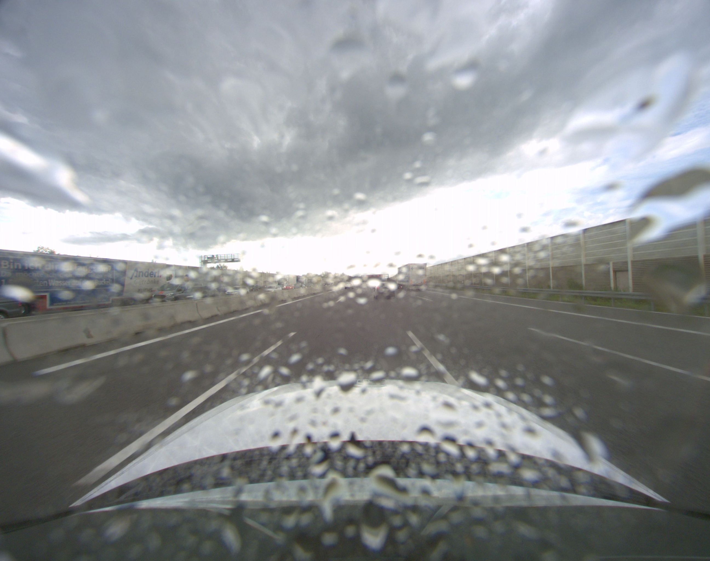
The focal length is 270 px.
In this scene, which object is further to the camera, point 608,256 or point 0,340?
point 608,256

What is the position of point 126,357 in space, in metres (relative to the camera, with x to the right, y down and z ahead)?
(-5.01, 1.66, 5.71)

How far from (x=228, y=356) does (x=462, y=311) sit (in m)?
10.8

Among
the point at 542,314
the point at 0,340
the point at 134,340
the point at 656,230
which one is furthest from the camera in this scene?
the point at 656,230

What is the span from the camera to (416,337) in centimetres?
697

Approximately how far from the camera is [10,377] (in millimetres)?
4540

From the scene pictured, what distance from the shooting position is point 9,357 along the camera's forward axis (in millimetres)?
5244

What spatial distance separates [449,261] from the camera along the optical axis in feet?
199

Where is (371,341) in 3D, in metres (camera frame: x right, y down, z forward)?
(0.29, 1.55, 6.69)

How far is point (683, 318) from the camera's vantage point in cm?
960

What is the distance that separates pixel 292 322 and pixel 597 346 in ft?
29.2

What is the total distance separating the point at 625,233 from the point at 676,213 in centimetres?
326

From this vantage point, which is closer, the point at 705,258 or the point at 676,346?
the point at 676,346

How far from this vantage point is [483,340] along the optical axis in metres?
6.59

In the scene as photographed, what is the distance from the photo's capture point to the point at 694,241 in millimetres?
15482

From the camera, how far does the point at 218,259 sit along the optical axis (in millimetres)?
57440

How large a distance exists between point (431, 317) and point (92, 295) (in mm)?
25025

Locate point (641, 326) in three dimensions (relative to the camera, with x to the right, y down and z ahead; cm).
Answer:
(862, 143, 813)

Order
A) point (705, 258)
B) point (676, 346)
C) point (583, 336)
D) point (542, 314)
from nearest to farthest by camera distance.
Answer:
point (676, 346) → point (583, 336) → point (542, 314) → point (705, 258)

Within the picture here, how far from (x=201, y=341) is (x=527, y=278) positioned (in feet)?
112

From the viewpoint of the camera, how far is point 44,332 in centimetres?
598

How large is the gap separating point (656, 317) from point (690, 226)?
1131cm

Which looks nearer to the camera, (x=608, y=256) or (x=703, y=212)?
(x=703, y=212)
